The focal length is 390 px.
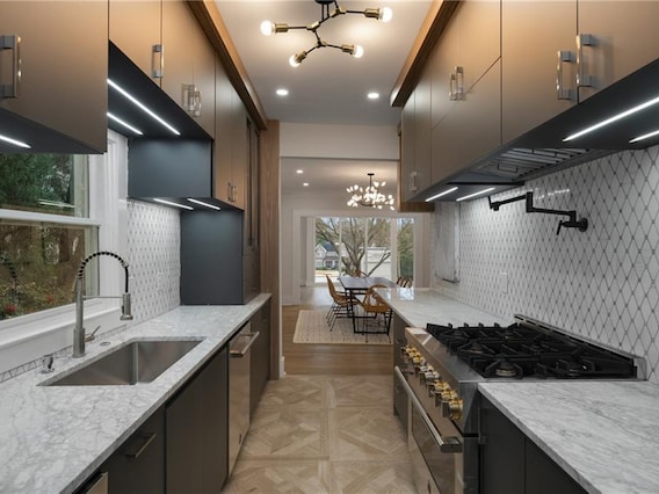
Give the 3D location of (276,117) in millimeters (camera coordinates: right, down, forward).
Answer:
(-549, -1345, 4054)

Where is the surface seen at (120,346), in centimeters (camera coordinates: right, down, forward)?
(-103, 49, 192)

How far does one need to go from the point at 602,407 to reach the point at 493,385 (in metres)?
0.31

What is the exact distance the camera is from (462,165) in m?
1.84

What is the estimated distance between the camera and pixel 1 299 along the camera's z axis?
147 cm

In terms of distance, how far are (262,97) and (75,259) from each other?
2.17m

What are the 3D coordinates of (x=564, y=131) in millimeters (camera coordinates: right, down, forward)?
(752, -369, 1242)

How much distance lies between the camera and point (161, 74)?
1570 mm

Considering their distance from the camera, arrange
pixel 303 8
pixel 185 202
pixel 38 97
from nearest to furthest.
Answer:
1. pixel 38 97
2. pixel 303 8
3. pixel 185 202

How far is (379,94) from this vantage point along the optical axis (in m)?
3.35

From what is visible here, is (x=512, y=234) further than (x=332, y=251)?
No

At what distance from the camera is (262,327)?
143 inches

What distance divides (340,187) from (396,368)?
269 inches

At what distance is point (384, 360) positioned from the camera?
15.9 feet

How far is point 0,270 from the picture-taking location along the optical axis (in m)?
1.47

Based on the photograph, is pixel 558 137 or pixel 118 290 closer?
pixel 558 137

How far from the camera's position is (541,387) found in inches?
51.0

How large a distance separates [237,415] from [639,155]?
7.89 ft

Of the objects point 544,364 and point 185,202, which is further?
point 185,202

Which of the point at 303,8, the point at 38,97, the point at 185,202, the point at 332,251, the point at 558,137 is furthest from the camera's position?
the point at 332,251

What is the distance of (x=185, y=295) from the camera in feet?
10.2

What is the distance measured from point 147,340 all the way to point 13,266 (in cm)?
73

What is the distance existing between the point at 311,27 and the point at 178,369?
5.81 feet
